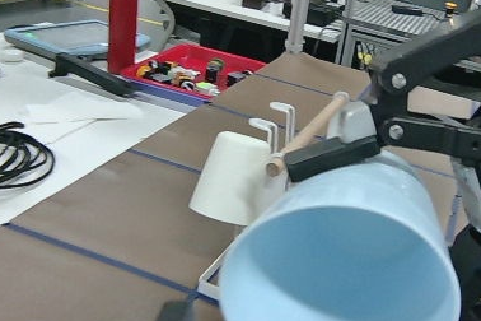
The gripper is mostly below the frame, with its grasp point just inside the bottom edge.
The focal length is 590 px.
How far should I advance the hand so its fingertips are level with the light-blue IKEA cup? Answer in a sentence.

The axial distance from the jaws to the light-blue IKEA cup is 7.8 centimeters.

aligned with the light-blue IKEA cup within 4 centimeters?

Yes.

